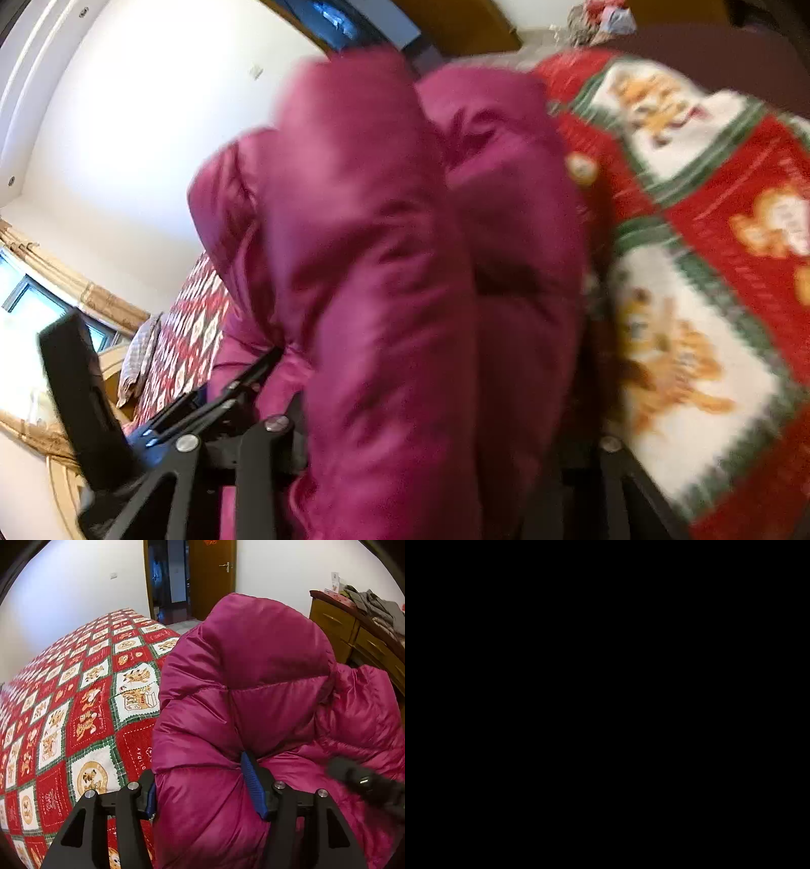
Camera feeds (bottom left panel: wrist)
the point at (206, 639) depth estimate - 112 mm
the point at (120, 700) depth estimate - 206 mm
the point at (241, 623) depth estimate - 105 mm
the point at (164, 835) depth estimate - 71 mm
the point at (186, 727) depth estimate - 105 mm
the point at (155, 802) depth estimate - 78 mm
